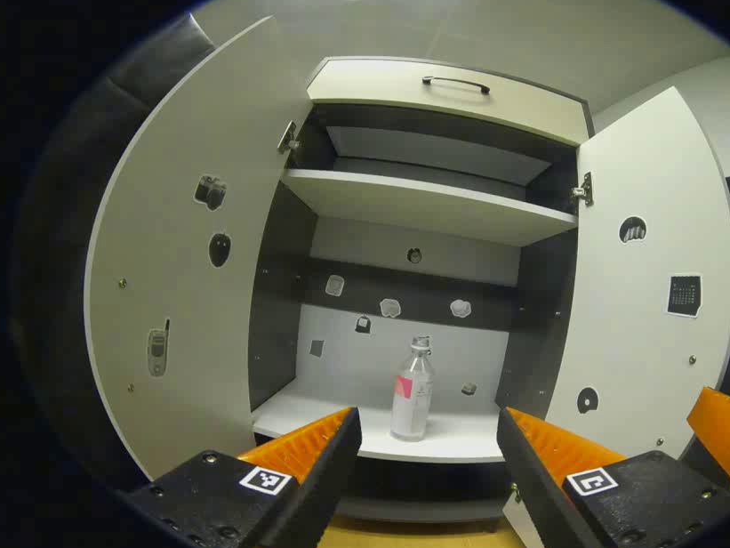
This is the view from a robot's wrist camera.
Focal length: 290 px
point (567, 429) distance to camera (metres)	0.237
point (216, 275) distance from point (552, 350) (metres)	0.472
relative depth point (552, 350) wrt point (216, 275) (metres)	0.085
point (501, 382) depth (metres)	0.533
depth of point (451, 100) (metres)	0.354
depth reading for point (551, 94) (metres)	0.337
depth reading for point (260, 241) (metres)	0.358
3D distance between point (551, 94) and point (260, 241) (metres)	0.562
